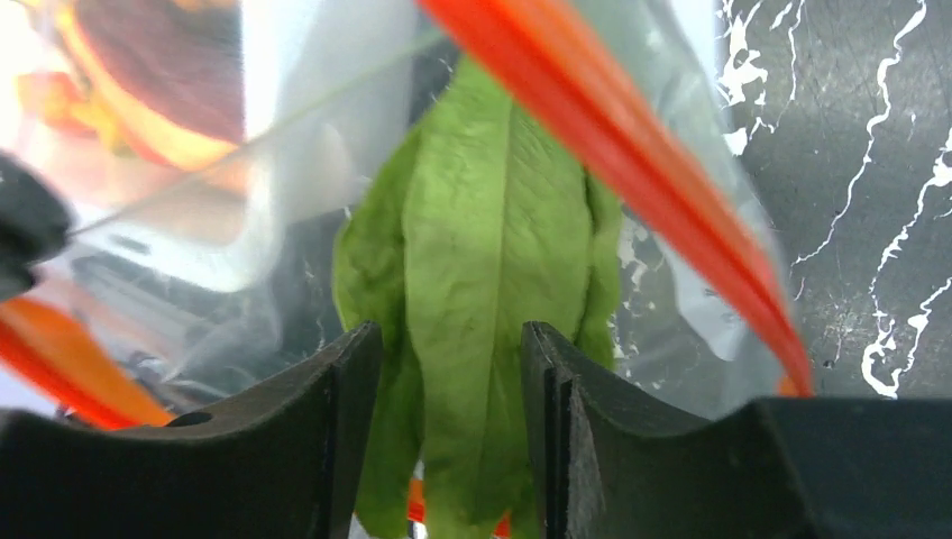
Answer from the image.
Q1. does the green leafy vegetable fall within 2 inches of gripper tips
A1. yes

